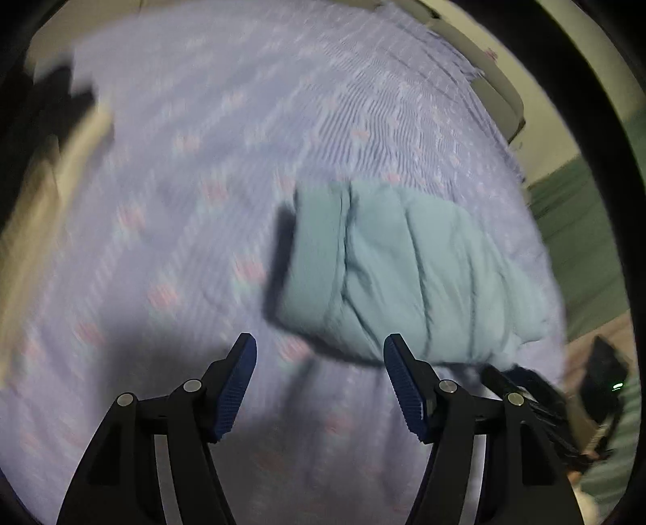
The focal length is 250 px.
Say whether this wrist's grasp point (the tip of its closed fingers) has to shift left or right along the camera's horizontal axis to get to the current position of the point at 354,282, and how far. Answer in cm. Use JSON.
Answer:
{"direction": "right", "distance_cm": 2.3}

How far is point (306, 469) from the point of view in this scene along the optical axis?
14.6 centimetres

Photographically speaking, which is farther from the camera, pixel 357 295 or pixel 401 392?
pixel 357 295

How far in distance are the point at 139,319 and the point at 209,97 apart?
242mm

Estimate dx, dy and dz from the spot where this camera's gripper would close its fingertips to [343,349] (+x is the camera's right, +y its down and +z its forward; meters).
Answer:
(0.017, 0.018, 0.035)

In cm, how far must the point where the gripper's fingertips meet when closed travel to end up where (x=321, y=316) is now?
2.8

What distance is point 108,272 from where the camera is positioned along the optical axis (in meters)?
0.132

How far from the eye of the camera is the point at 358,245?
0.174 meters

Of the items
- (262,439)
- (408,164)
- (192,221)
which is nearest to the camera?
(262,439)

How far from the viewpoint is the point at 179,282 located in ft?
0.511

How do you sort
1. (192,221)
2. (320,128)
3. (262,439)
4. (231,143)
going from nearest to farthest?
(262,439), (192,221), (231,143), (320,128)

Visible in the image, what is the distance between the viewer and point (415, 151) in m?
0.346

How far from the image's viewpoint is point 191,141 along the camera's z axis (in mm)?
186

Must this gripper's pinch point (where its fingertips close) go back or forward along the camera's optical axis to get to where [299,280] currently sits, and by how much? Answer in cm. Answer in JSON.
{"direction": "forward", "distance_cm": 2.7}

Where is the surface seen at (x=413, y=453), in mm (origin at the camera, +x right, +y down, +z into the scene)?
(91, 174, 183)

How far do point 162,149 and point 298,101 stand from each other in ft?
0.603

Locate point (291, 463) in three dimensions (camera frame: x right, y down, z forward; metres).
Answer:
(-0.021, 0.140, 0.144)

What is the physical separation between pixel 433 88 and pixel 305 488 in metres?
1.143

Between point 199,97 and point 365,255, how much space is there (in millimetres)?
254

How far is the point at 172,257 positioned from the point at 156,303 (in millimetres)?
35

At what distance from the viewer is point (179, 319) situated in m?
0.149

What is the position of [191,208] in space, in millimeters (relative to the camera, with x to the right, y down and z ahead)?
(-100, -51, 172)

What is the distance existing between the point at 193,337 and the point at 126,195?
0.420 ft

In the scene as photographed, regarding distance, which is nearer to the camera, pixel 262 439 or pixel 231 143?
pixel 262 439

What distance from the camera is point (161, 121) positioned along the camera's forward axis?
0.583 ft

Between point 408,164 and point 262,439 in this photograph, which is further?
point 408,164

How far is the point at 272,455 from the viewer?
141mm
